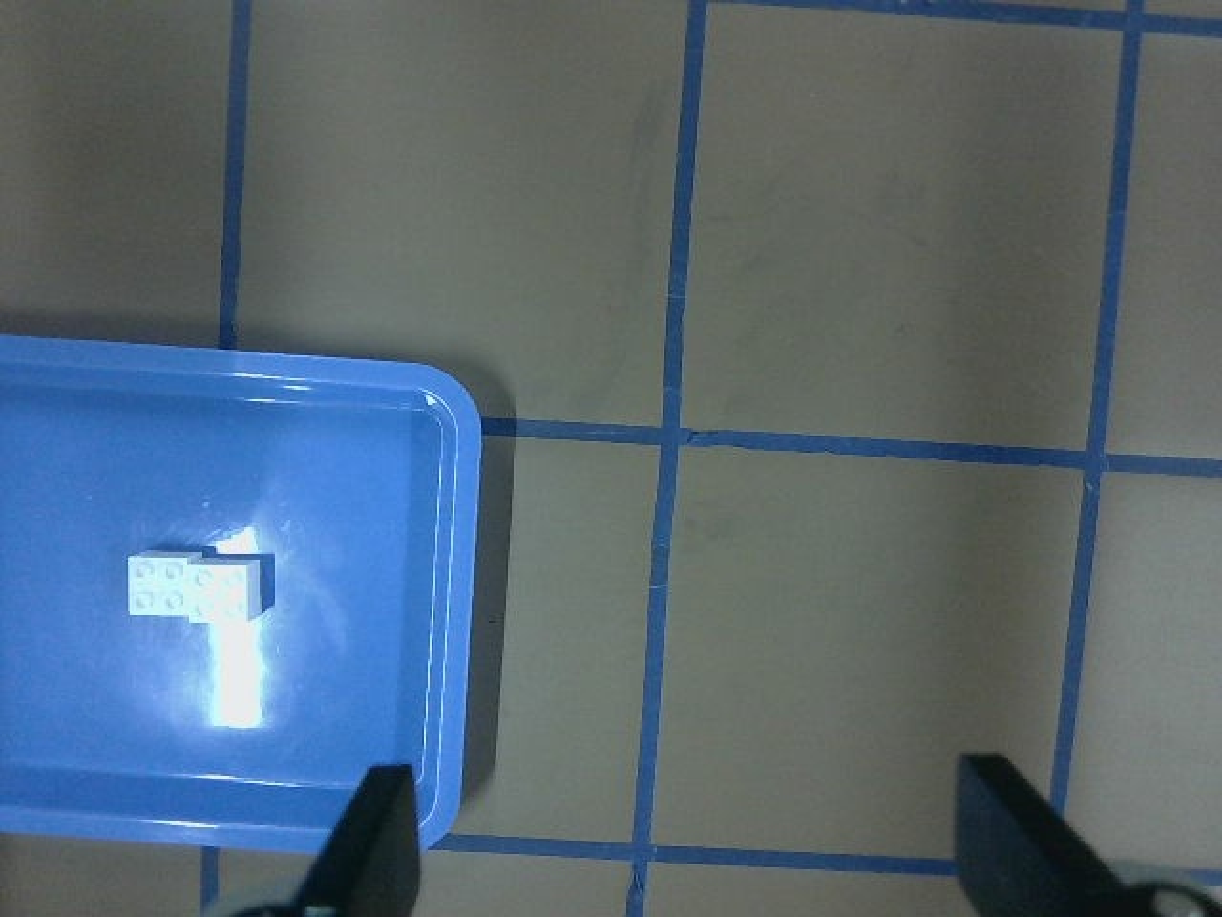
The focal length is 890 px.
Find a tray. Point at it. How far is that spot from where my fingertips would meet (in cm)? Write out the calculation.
Where the fingertips would meet: at (680, 778), depth: about 16.0 cm
Tray: at (167, 730), depth: about 50.3 cm
Forward = object depth - fingertip depth = 50.3 - 16.0 = 34.3 cm
Right of the fingertips: about -26.6 cm
Down from the fingertips: about 9.7 cm
Total distance = sqrt(forward^2 + right^2 + down^2) = sqrt(34.3^2 + (-26.6)^2 + 9.7^2) = 44.5 cm
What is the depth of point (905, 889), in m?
0.52
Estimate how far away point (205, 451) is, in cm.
49.2
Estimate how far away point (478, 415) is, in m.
0.46
